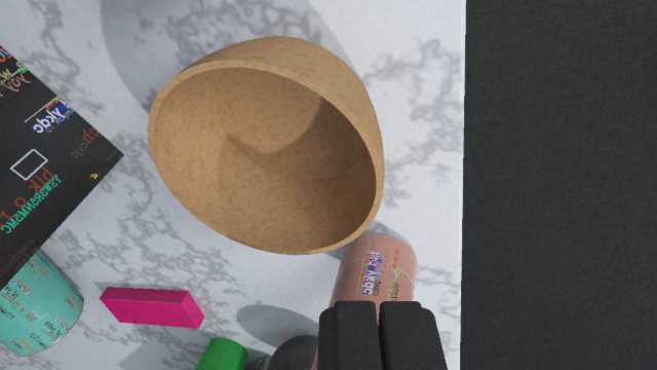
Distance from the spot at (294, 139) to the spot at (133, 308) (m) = 0.275
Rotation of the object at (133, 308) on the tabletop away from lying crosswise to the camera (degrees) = 14
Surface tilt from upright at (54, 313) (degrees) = 10
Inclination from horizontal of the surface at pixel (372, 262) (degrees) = 90
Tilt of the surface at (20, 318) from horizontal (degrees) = 48
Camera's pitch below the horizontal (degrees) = 47
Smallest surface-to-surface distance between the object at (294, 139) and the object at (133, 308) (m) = 0.175
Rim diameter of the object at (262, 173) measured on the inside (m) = 0.116
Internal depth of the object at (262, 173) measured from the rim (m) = 0.051
